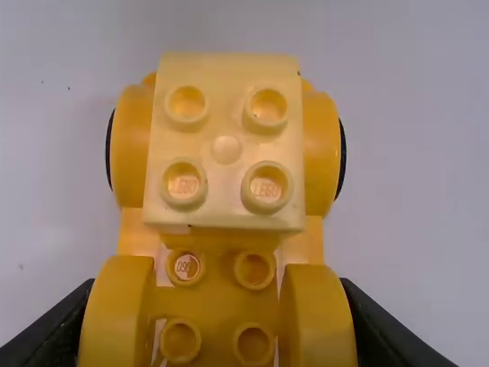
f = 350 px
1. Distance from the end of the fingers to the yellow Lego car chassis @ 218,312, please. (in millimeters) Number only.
16
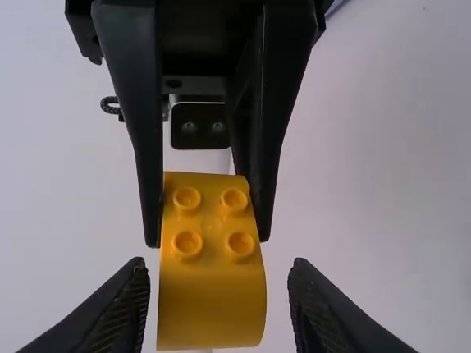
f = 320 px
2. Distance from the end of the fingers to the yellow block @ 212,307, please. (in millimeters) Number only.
9
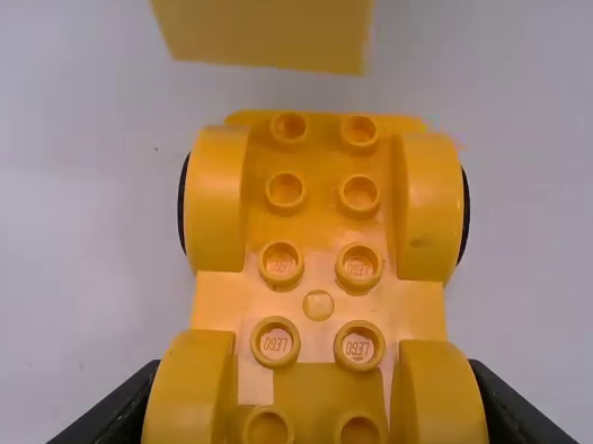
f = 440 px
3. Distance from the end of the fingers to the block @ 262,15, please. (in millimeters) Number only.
73
